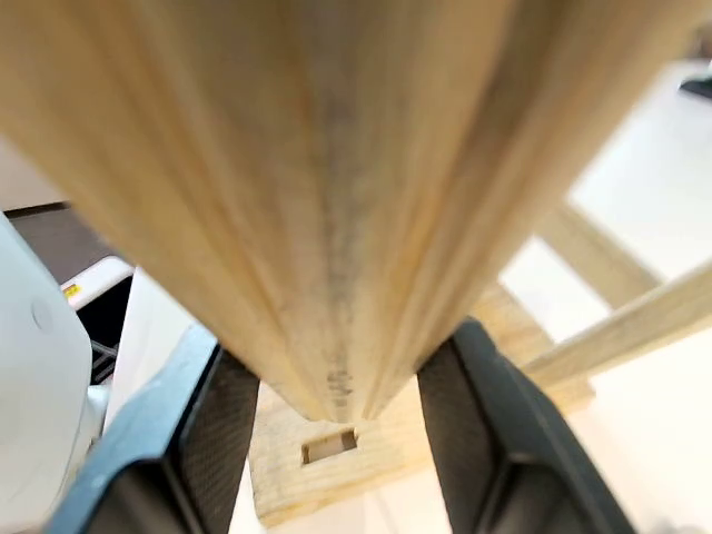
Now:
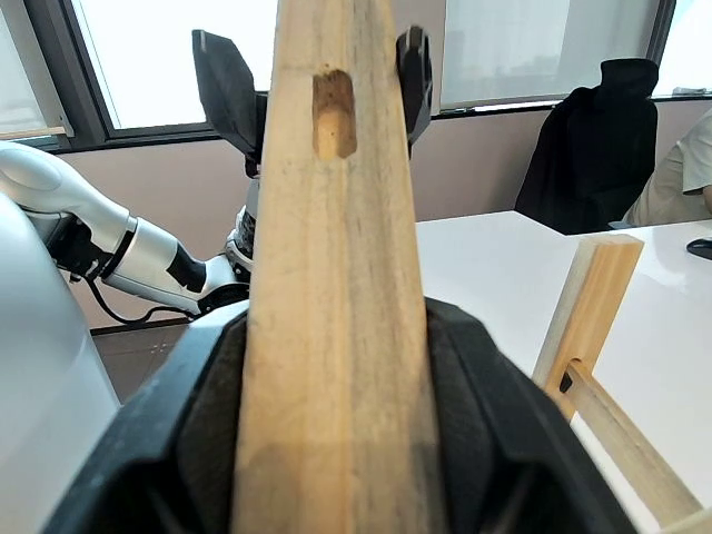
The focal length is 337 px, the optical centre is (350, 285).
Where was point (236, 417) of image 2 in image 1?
on the gripper
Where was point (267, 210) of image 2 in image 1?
moved
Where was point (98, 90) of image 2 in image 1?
out of view
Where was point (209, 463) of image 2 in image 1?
on the gripper
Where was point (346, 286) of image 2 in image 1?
moved
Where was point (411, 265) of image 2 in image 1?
moved
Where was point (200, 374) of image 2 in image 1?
on the gripper
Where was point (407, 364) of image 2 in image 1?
moved
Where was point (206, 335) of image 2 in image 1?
on the gripper
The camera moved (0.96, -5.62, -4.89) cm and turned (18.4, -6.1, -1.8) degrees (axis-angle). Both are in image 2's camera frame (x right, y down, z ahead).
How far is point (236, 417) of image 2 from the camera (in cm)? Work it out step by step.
Same point in image 1: it moves with the camera, so can't triangulate
Depth ≈ 7.2 cm
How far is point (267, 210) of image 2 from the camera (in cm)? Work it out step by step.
Same point in image 1: it moved, so can't triangulate
Depth ≈ 9.2 cm
